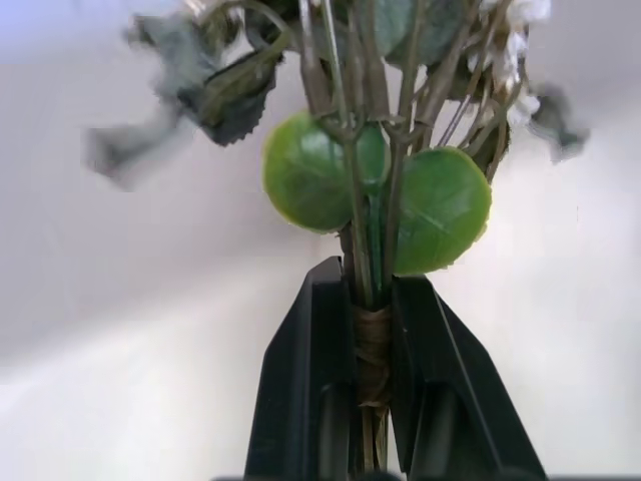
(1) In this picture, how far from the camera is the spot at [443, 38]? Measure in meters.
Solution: 0.076 m
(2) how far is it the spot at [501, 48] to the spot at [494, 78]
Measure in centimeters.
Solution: 0.6 cm
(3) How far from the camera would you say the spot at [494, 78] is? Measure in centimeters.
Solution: 8.8 cm
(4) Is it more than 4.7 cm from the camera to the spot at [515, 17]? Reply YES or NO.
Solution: YES
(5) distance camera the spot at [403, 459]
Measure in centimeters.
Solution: 7.0 cm
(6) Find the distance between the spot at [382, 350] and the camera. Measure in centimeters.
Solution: 7.8 cm
